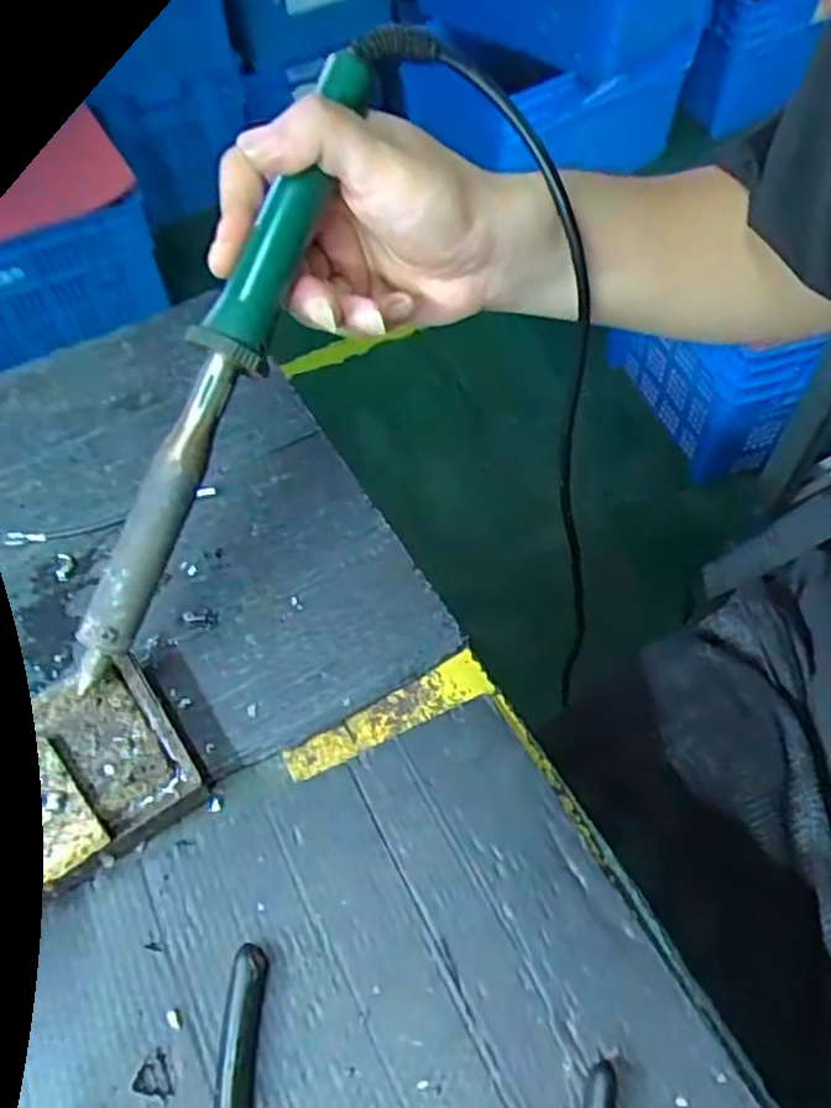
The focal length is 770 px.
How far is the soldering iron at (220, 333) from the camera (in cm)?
29.5
